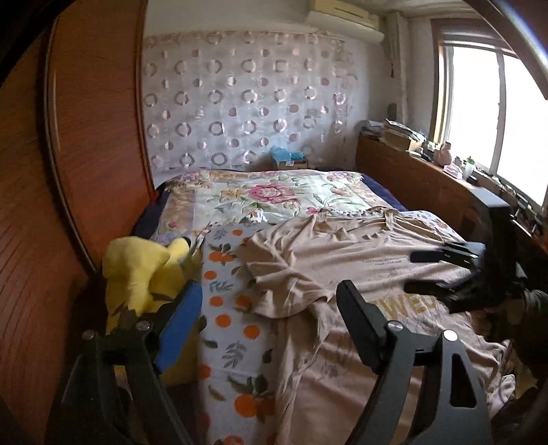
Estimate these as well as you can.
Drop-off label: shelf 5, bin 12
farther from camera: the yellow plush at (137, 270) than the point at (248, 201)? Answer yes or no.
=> No
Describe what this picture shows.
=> It shows a bedroom with a bed covered in patterned bedding and a spread-out beige cloth, a yellow plush beside it, a window on the right, and black robot grippers in the foreground.
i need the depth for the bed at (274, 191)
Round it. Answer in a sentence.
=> It's about 1.19 m away.
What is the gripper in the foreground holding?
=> The gripper in the foreground does not appear to be holding anything.
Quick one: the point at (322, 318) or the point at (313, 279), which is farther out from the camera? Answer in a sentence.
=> The point at (313, 279) sits farther back.
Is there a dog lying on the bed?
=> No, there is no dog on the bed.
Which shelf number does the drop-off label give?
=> The label gives shelf 5.
